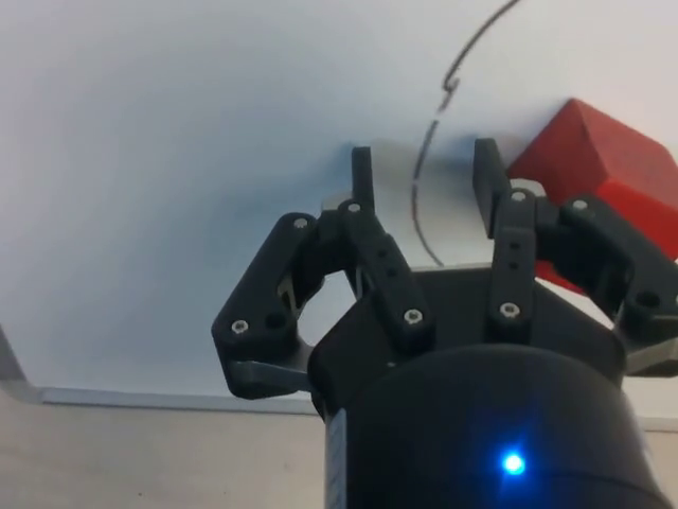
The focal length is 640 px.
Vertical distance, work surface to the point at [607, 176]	4.2 centimeters.
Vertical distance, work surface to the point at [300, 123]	0.0 centimeters.
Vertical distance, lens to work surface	21.4 centimeters.
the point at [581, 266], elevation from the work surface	8.5 centimeters.
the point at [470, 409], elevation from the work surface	15.8 centimeters.
